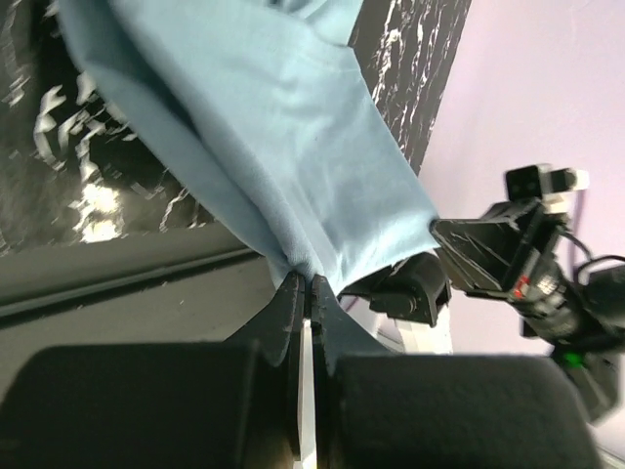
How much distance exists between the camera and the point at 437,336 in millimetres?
468

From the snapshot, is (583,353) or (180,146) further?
(583,353)

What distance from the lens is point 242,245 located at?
0.353 meters

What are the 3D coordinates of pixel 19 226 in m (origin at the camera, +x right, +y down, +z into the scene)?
(-0.150, -0.006, 0.191)

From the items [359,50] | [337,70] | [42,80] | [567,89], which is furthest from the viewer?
[567,89]

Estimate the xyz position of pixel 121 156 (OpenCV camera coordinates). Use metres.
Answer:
(-0.114, -0.048, 0.223)

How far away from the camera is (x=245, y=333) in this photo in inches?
3.53

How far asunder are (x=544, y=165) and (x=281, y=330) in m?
0.385

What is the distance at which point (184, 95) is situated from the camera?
19.6 cm

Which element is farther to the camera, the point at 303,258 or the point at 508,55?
the point at 508,55

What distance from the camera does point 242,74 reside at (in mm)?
259

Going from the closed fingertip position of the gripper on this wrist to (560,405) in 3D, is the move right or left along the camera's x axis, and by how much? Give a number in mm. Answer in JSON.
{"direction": "right", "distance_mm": 22}

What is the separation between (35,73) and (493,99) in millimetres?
691

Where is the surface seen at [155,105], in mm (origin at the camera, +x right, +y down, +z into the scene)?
(-82, -69, 197)

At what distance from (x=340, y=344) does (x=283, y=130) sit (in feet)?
0.743

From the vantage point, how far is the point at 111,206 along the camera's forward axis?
230 mm

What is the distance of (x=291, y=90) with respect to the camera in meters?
0.299

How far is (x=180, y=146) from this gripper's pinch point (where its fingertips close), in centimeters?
10.2

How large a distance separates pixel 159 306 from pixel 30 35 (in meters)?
0.186

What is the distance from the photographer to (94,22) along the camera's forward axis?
181 millimetres

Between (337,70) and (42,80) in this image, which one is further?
(337,70)

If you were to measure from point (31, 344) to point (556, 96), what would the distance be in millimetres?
756

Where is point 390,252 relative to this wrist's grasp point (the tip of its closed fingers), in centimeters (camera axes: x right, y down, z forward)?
(5.7, -0.9, 12.6)

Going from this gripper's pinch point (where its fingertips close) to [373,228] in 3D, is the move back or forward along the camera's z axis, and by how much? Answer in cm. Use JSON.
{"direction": "forward", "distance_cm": 11.5}

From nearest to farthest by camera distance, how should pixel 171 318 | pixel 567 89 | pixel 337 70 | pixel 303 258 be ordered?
pixel 303 258 → pixel 171 318 → pixel 337 70 → pixel 567 89

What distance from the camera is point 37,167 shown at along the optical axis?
189 mm

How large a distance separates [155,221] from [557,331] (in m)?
0.376
